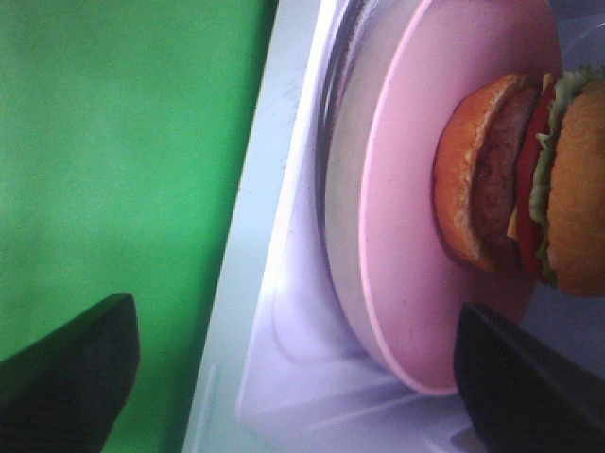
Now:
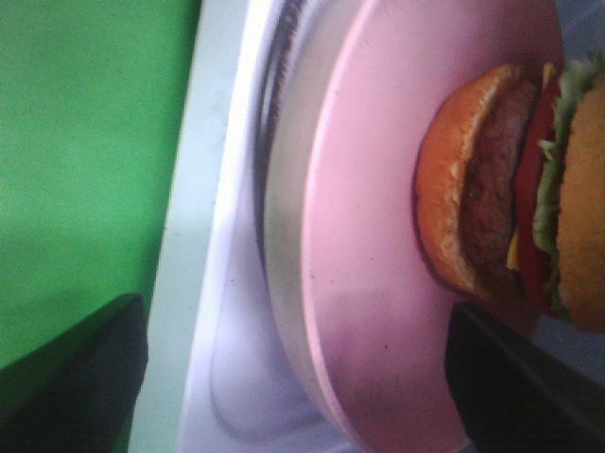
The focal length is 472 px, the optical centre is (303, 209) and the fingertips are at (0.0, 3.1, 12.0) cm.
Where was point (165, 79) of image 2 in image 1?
[242, 74]
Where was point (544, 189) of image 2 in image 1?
[539, 172]
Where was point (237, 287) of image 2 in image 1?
[295, 236]
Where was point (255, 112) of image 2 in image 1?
[318, 103]
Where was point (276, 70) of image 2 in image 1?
[337, 69]
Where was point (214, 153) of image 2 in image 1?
[285, 129]
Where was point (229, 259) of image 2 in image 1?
[291, 214]
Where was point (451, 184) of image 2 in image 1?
[465, 167]
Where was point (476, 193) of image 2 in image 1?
[485, 175]
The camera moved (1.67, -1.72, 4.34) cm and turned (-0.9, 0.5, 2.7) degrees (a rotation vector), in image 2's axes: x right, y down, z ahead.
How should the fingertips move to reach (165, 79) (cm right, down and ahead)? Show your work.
Match in image 1: (242, 74)
Lens distortion: small
Without the rotation = (242, 74) rotated by (0.9, -0.5, -2.7) degrees = (231, 69)
Shift in x = 231 - 165 = 66 px
Pixels from centre = 231 - 303 = -72 px
Depth = (focal length * move right - pixels from centre * move ahead) / shift = (472 * 1.67 - (-72) * 4.34) / 66 = (788.24 - (-312.48)) / 66 = 1100.72 / 66 = 16.7 cm
Right of the camera = (x - centre x) * depth / focal length = (165 - 303) * 16.7 / 472 = -4.9 cm
Down from the camera = (y - centre y) * depth / focal length = (79 - 209) * 16.7 / 472 = -4.6 cm
From the fingertips = (right, down, depth) - fingertips = (-4.9, -4.6, 16.7) - (0.0, 3.1, 12.0) = (-4.9, -7.7, 4.7) cm
Between the fingers? no
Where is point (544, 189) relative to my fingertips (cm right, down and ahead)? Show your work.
Match in image 1: (539, 172)
Lens distortion: small
Without the rotation = (539, 172) rotated by (0.9, -0.5, -2.7) degrees = (532, 154)
Shift in y = 154 - 189 = -35 px
Pixels from centre = 154 - 209 = -55 px
Depth = (focal length * move down - pixels from centre * move ahead) / shift = (472 * (-1.72) - (-55) * 4.34) / (-35) = (-811.84 - (-238.7)) / (-35) = -573.14 / (-35) = 16.4 cm
Right of the camera = (x - centre x) * depth / focal length = (544 - 303) * 16.4 / 472 = 8.4 cm
Down from the camera = (y - centre y) * depth / focal length = (189 - 209) * 16.4 / 472 = -0.7 cm
From the fingertips = (right, down, depth) - fingertips = (8.4, -0.7, 16.4) - (0.0, 3.1, 12.0) = (8.4, -3.8, 4.4) cm
Between the fingers? no
